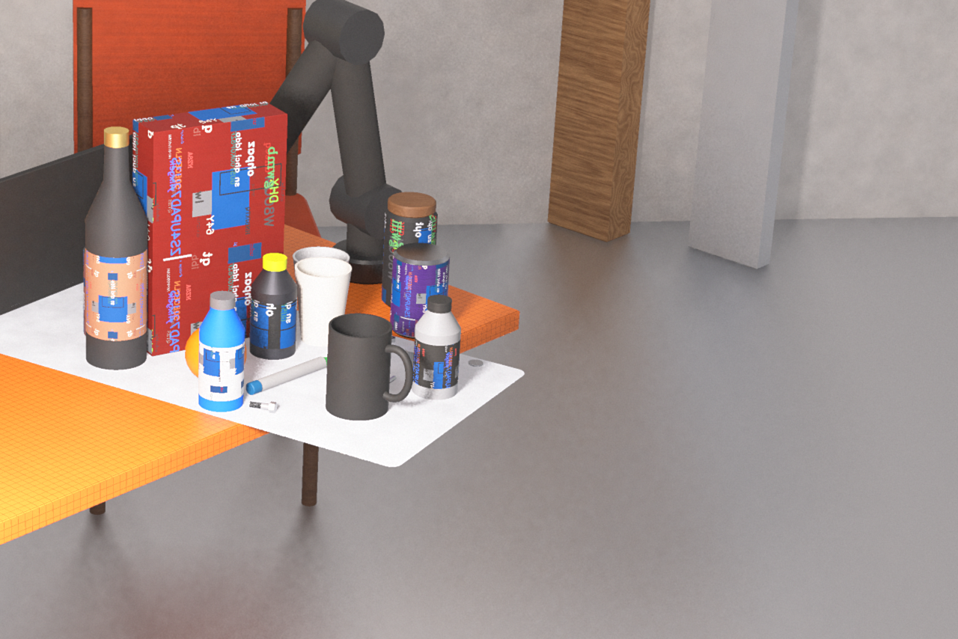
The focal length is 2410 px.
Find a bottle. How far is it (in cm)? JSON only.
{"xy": [116, 265], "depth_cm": 295.0}
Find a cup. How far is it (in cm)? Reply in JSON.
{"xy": [320, 295], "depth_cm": 307.4}
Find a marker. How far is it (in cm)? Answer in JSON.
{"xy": [286, 375], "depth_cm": 298.9}
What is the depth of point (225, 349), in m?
2.876
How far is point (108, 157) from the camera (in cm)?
292.3
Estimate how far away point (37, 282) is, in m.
3.175
